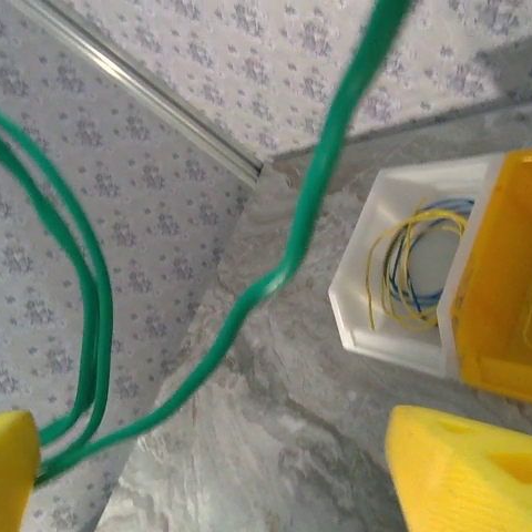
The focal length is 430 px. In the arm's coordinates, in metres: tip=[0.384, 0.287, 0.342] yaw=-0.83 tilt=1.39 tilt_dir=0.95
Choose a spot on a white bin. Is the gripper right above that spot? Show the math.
White bin: pixel (357, 306)
Going straight down, the gripper lands: right of the image
Offset right in the image: about -0.070 m
Offset up in the image: about 0.248 m
Image right, in the arm's axes = (cos(yaw), sin(yaw)) = (cos(-0.83), sin(-0.83)) = (0.675, -0.738)
Image up, in the arm's axes = (-sin(yaw), cos(yaw)) = (0.738, 0.675)
Move = offset right * image right + offset up * image up = -0.070 * (0.675, -0.738) + 0.248 * (0.738, 0.675) = (0.136, 0.219) m
Target = tip + move = (0.384, 0.287) + (0.136, 0.219) = (0.520, 0.506) m
Distance to move = sqrt(0.136^2 + 0.219^2) = 0.258 m
Lined up (within 0.02 m)? 0.258 >= 0.02, so no
